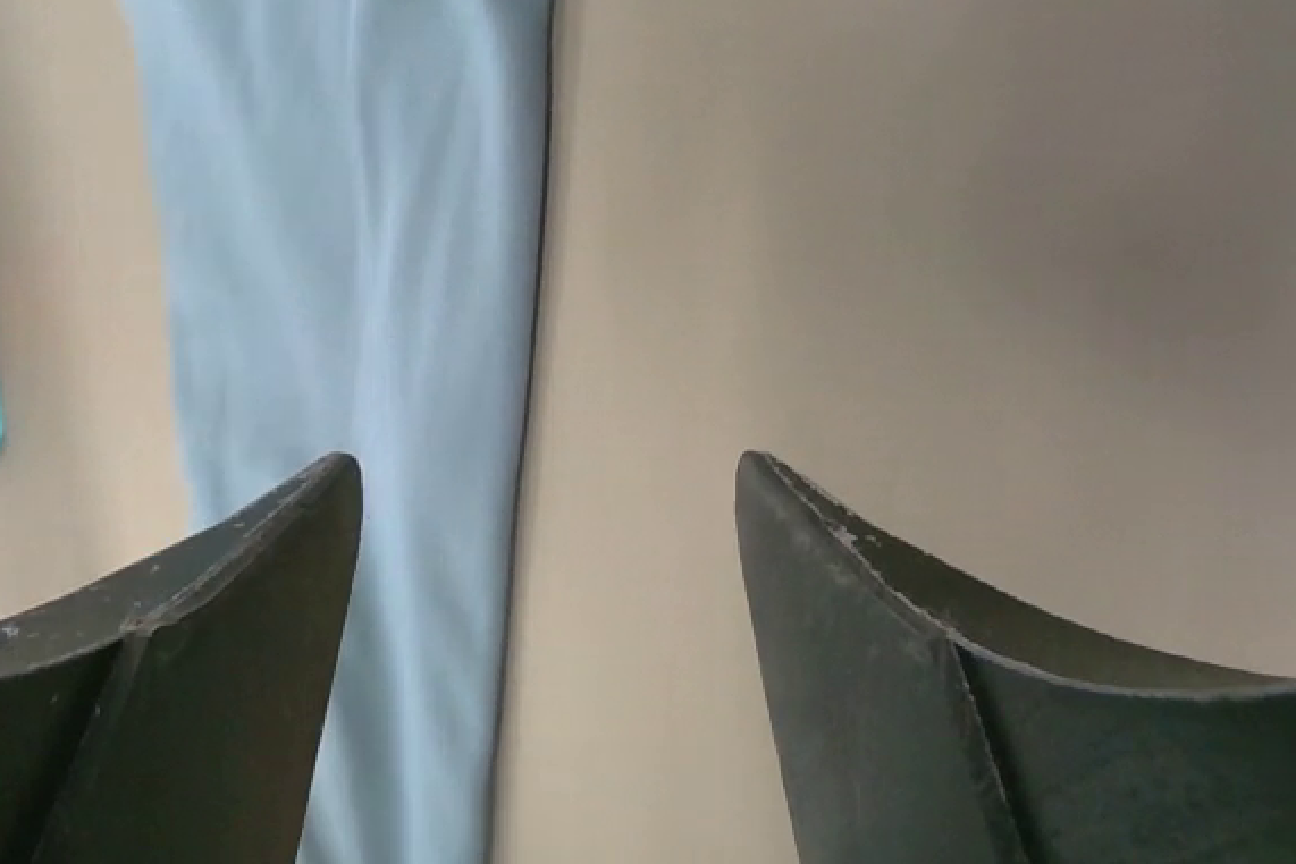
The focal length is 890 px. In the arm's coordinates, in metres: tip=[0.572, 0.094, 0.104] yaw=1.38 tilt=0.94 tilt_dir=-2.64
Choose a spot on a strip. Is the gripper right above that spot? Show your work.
Strip: pixel (355, 248)
Spot straight below the gripper: (780, 379)
Offset right in the picture ≈ -0.162 m
Offset up in the picture ≈ 0.020 m
Picture right, in the arm's axes = (cos(yaw), sin(yaw)) = (cos(1.38), sin(1.38)) = (0.190, 0.982)
Picture up, in the arm's axes = (-sin(yaw), cos(yaw)) = (-0.982, 0.190)
Move = offset right × picture right + offset up × picture up = -0.162 × (0.190, 0.982) + 0.020 × (-0.982, 0.190) = (-0.050, -0.155) m
Goal = tip + move = (0.572, 0.094) + (-0.050, -0.155) = (0.522, -0.061) m
Distance to move = √((-0.050)² + (-0.155)²) = 0.163 m
Lined up (within 0.02 m)? 0.163 ≥ 0.02, so no
